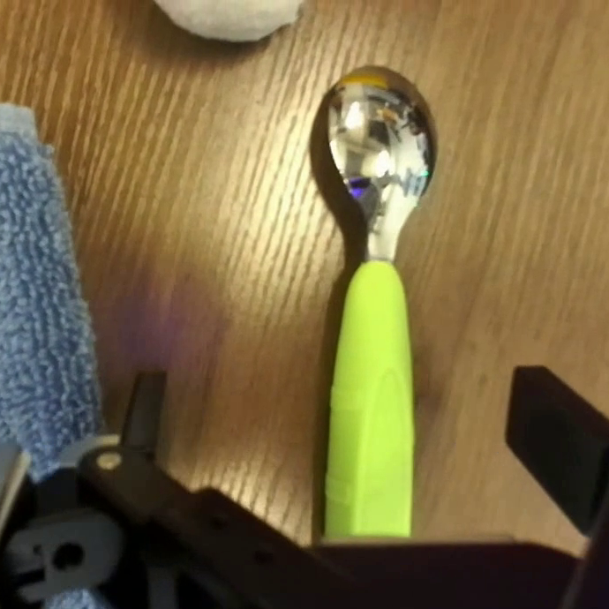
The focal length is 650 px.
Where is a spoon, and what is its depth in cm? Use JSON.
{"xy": [381, 131], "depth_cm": 18.5}
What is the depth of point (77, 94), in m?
0.18
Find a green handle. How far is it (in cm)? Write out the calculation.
Location: (369, 477)
Opposite edges: (331, 399), (412, 401)
Size in pixels = √((412 - 331)² + (401 - 399)²) = 81 px
Physical size ≈ 2.3 cm
Depth = focal length · physical size / size in pixels = 650 · 2.3 / 81 = 18.5 cm
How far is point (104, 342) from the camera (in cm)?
18.3
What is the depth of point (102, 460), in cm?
11.4
